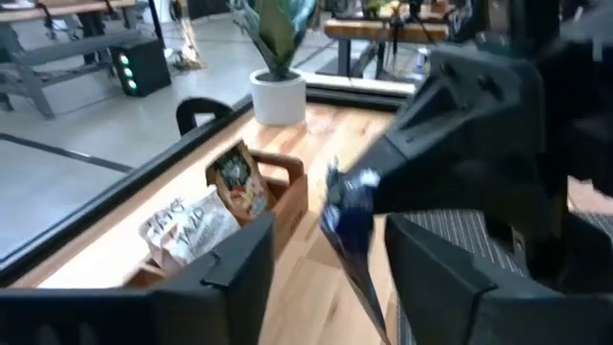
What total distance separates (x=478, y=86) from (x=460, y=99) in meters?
0.01

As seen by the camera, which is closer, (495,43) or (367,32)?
(495,43)

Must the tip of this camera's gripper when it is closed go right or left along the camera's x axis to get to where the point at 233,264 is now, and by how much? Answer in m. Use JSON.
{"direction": "left", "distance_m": 0.027}

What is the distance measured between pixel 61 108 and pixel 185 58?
144.4 cm

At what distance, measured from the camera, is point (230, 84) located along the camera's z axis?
126.63 inches

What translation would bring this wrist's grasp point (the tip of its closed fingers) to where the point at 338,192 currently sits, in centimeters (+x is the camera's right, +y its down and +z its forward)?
(0.1, -1.3, 1.0)

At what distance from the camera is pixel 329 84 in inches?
26.19

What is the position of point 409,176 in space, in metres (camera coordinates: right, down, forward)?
(0.038, 0.001, 0.118)

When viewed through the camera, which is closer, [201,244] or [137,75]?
[201,244]

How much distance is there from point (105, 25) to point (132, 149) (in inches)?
76.80

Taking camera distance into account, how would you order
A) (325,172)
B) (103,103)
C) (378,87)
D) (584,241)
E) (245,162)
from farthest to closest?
(103,103)
(378,87)
(325,172)
(245,162)
(584,241)

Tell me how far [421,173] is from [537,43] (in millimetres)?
56

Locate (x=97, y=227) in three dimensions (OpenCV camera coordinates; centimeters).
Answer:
(-23.8, 5.9, 34.6)

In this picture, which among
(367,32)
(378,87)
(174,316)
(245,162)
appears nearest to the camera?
(174,316)

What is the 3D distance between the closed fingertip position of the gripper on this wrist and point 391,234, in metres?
0.02

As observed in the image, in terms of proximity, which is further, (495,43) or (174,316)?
(495,43)

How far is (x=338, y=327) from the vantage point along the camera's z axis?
239mm

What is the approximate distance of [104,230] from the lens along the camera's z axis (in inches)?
13.48

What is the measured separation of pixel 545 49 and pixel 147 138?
250.2 centimetres

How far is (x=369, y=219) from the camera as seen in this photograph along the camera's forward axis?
0.11m

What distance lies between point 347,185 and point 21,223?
2009 mm

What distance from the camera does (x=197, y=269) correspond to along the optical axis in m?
0.07

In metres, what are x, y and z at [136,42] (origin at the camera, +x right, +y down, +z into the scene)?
(-1.643, -1.265, 2.926)

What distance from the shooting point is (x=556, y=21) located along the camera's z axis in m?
0.10

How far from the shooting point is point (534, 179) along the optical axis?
112mm

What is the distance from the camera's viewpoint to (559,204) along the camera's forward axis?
0.12m

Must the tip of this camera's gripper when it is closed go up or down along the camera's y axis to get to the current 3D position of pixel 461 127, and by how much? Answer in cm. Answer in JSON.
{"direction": "up", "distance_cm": 3.6}
